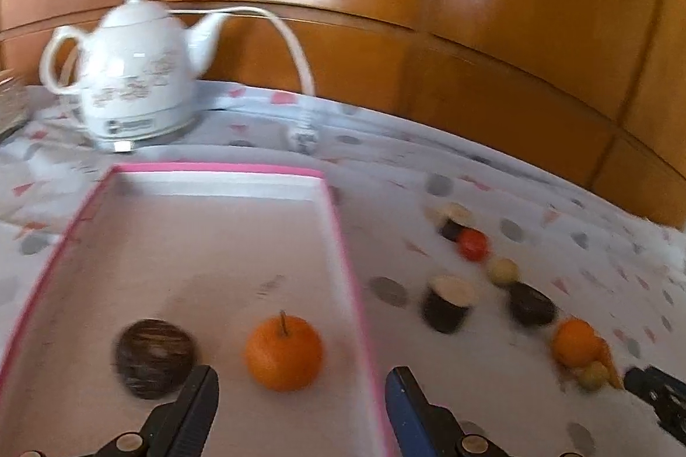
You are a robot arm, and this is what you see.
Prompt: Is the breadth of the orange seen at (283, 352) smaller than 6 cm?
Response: Yes

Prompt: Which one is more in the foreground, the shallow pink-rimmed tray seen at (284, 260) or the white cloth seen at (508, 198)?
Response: The shallow pink-rimmed tray

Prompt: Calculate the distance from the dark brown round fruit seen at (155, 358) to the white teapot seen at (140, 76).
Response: About 30.7 cm

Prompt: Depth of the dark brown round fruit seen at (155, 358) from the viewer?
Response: About 16.0 cm

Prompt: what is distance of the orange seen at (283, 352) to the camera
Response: About 16.3 cm

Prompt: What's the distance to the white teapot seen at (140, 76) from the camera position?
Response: About 30.7 cm

